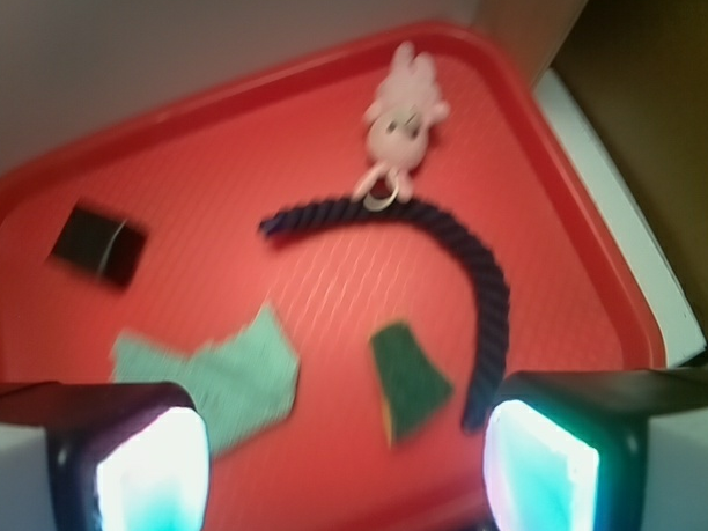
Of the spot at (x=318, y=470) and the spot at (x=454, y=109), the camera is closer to the spot at (x=318, y=470).
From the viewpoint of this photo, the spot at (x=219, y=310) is 23.3 cm away.
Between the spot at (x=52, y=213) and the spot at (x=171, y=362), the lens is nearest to the spot at (x=171, y=362).
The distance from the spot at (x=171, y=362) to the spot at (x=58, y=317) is 9.0 cm.
